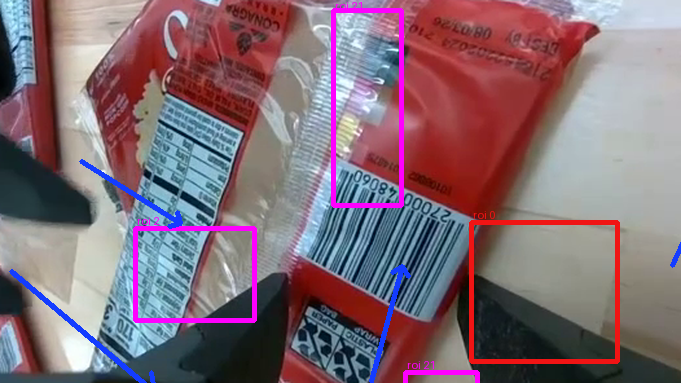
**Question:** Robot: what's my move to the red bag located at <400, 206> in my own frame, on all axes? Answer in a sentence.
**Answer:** The fingertips will meet the red bag located at <400, 206> after a gripper-frame move of 0.2 inches to the right, 1.0 inches up and 0.3 inches back.

